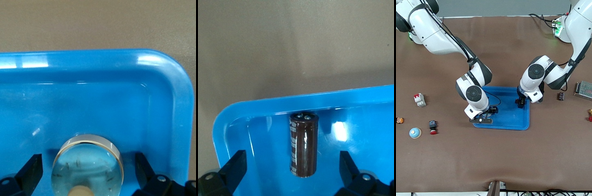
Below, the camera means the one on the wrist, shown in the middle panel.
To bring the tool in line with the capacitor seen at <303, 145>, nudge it right.
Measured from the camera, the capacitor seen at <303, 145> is 15.5 centimetres away.
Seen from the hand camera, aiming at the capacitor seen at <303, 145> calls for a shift up.
